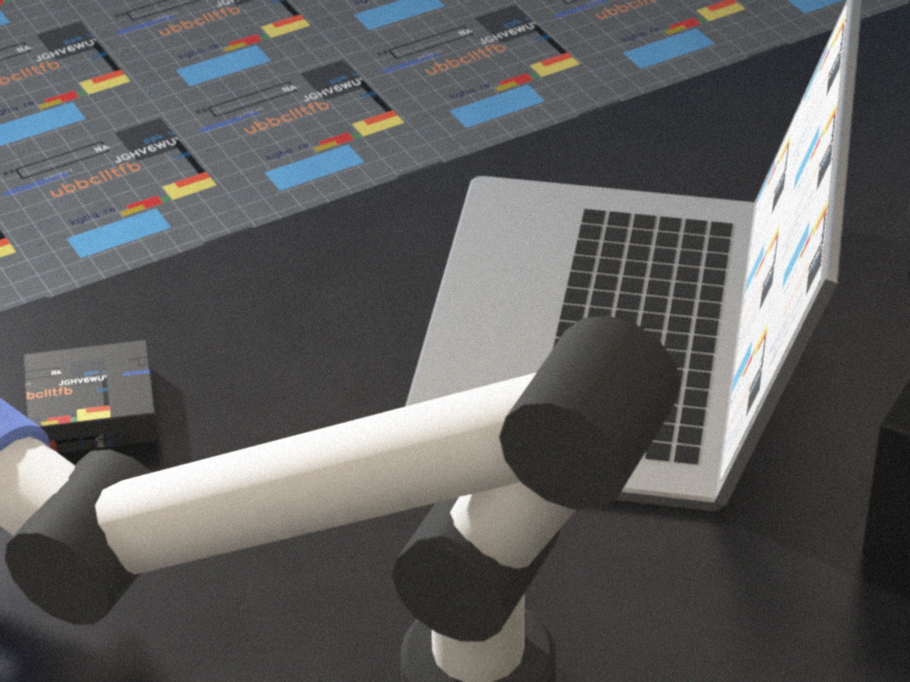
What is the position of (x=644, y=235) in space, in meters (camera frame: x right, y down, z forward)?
(0.140, -0.078, 1.737)

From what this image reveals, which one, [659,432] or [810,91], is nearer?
[659,432]

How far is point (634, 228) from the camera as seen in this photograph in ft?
5.73

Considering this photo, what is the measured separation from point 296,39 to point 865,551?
1.87 m

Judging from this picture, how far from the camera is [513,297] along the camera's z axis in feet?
5.53

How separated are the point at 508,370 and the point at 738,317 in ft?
0.57

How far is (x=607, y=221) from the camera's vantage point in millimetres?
1750

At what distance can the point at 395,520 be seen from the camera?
5.022 feet

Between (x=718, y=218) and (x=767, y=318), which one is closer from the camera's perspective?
(x=767, y=318)

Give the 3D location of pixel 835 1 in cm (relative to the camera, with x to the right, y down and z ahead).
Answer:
(53.0, -47.3, 328.4)

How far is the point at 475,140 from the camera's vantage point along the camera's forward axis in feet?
9.97

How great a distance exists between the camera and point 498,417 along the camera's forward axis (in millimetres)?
1233

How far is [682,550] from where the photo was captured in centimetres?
150.8

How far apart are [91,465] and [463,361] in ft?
1.11

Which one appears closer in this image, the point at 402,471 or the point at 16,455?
the point at 402,471

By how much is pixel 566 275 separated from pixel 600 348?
0.48 m

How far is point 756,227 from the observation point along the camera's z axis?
1717 millimetres
